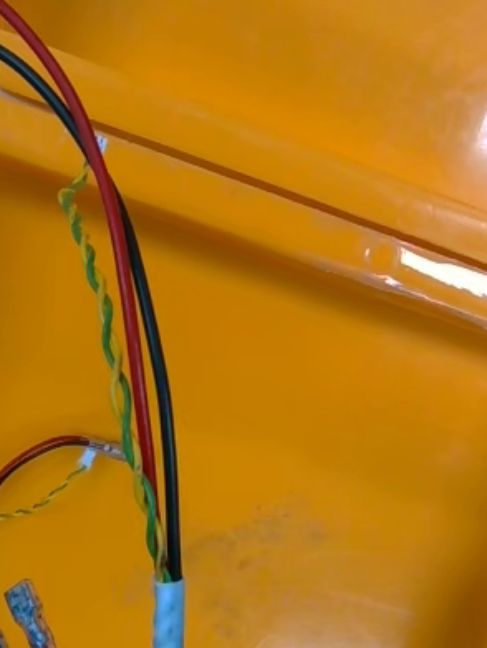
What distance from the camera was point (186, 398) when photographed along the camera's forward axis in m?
0.27

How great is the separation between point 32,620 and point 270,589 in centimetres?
10.9

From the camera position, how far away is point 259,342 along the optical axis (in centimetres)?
27.4

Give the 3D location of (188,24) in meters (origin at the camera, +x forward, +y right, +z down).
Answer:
(0.248, -0.021, -0.112)

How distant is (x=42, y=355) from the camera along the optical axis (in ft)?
0.86

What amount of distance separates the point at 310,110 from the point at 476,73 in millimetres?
66

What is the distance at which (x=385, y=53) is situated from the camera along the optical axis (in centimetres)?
26.1

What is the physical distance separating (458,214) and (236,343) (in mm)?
102

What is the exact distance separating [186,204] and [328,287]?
95mm

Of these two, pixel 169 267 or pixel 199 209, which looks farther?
pixel 169 267

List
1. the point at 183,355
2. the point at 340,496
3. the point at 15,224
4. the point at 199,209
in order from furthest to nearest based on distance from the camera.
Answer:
the point at 340,496 → the point at 183,355 → the point at 15,224 → the point at 199,209

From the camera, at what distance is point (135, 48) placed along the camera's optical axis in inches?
9.72

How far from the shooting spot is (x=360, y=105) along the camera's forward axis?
263 mm

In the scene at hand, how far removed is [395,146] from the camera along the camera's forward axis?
0.27 meters

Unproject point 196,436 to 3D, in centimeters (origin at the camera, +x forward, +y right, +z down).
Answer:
(27.8, -2.0, 4.8)

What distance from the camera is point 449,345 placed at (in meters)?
0.29

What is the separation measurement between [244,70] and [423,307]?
0.369ft

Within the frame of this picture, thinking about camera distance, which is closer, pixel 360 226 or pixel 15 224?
pixel 360 226

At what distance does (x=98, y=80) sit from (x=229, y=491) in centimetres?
17.7

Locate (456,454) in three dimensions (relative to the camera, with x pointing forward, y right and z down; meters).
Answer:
(0.298, 0.094, 0.058)

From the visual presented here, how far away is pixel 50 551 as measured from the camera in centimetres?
27.7

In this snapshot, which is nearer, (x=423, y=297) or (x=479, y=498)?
(x=423, y=297)

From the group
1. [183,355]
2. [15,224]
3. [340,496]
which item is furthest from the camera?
[340,496]
